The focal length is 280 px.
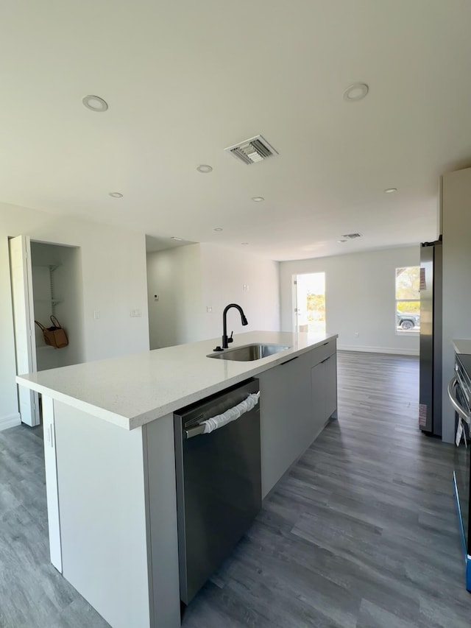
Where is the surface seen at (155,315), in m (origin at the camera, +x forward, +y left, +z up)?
(6.47, 1.84, -0.03)

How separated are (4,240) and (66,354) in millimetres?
1793

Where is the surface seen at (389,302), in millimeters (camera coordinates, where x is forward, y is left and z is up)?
(6699, -3676, 263)

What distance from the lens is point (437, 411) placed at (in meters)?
2.62

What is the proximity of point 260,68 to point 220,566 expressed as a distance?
249 cm

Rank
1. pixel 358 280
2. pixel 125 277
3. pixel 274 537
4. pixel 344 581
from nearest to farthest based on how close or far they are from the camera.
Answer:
pixel 344 581
pixel 274 537
pixel 125 277
pixel 358 280

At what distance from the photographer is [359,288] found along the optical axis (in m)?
7.07

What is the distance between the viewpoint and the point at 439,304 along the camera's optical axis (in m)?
2.59

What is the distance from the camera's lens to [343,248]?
641cm

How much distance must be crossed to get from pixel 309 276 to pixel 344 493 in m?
7.24

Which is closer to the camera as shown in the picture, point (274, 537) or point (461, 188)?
point (274, 537)

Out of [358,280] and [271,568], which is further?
[358,280]

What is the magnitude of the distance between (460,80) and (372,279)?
19.0 feet

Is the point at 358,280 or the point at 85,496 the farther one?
the point at 358,280

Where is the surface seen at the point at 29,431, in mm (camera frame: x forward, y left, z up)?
(3018, 2209, -1264)

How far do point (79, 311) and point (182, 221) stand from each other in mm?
1908

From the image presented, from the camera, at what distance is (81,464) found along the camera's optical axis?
3.84ft

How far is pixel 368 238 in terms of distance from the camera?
5441 mm

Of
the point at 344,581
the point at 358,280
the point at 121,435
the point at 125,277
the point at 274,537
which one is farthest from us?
the point at 358,280

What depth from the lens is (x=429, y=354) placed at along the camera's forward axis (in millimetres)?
2652

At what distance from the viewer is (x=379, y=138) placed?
2.05 meters

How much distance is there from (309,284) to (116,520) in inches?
328

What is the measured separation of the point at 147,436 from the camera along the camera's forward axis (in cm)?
95
